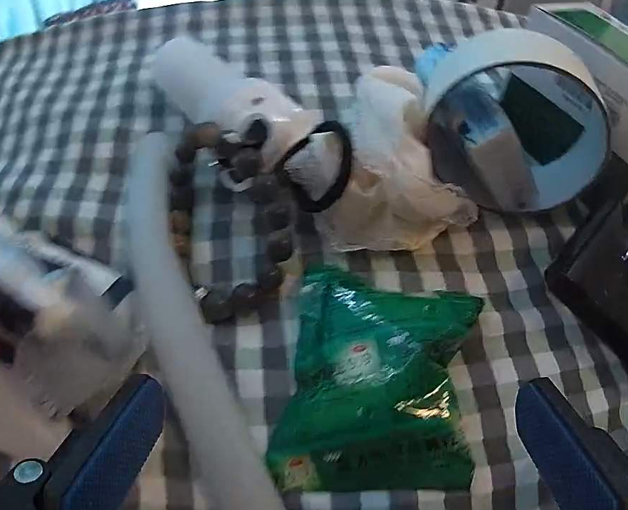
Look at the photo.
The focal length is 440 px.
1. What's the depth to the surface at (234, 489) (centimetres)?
12.1 cm
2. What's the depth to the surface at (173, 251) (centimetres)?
16.6 cm
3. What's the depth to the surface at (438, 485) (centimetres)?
12.4 cm
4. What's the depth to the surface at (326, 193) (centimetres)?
15.7 cm
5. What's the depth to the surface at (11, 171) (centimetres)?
19.6 cm
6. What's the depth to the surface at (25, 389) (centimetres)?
12.2 cm
